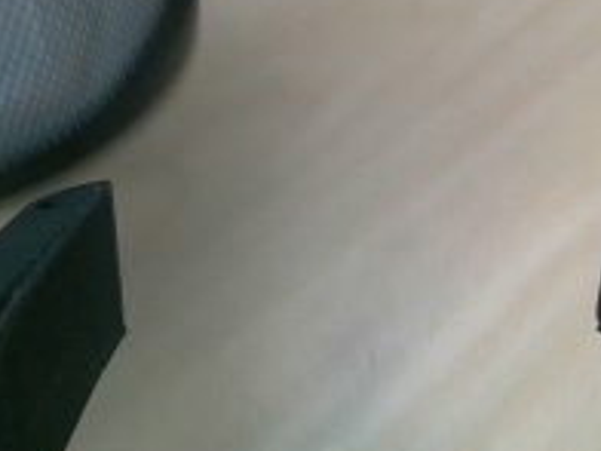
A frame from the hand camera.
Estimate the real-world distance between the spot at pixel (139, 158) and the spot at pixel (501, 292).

12.0 cm

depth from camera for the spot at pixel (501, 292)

18.8 cm

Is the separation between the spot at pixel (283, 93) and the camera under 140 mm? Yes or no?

no

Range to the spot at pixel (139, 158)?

21.7 cm

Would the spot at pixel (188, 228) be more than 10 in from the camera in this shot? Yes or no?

no

